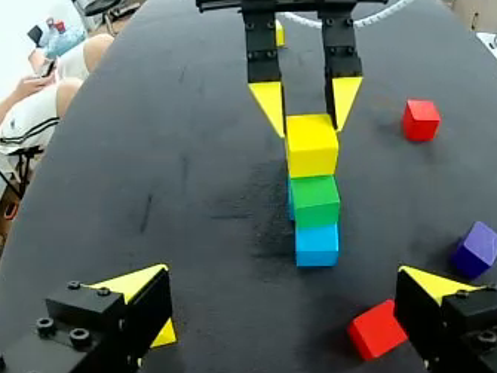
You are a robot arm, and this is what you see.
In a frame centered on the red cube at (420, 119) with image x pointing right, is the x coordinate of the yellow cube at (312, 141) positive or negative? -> negative
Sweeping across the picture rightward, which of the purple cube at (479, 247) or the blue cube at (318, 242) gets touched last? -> the purple cube
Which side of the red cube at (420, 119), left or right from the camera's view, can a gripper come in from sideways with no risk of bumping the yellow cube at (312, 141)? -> right
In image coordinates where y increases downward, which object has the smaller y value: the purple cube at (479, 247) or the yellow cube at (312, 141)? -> the yellow cube
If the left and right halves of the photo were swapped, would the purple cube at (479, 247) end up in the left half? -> yes
